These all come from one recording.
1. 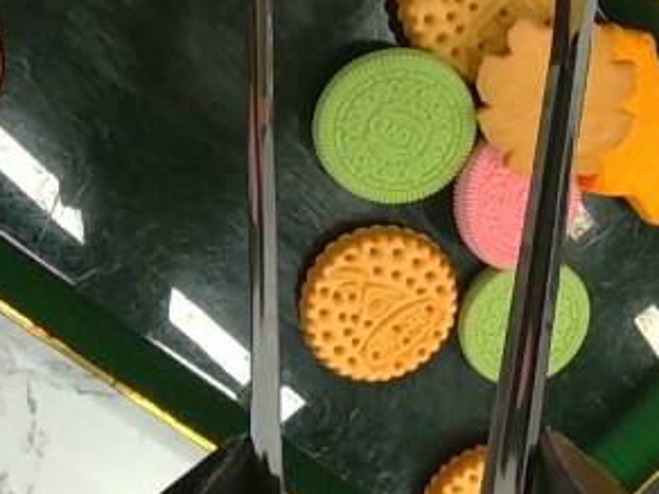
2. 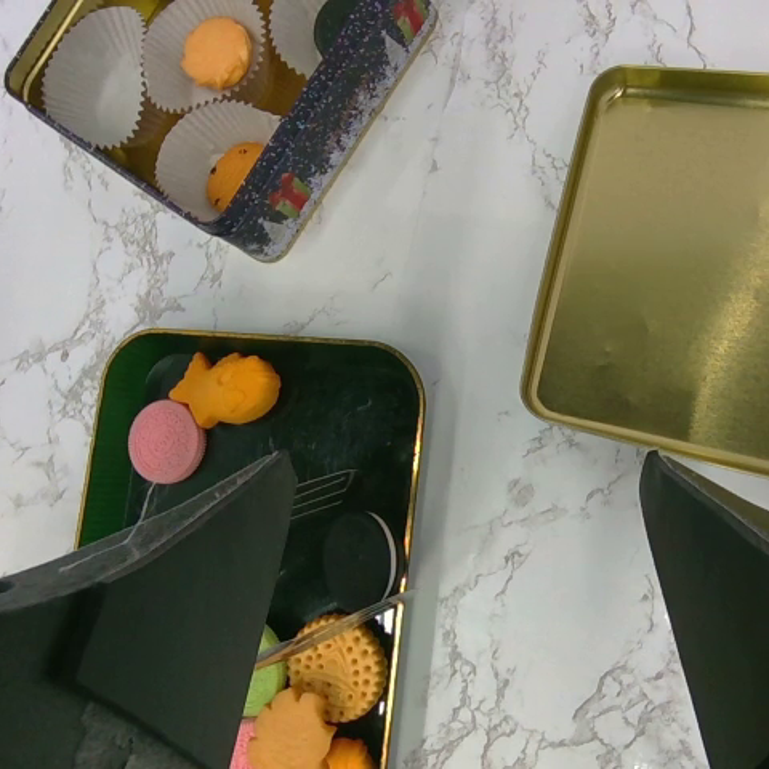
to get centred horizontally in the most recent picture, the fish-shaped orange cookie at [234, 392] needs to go right.
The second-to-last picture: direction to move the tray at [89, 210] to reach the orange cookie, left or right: right
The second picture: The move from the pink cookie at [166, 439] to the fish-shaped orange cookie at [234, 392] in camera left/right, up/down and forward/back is 2 inches right, 1 inch up and 1 inch back.
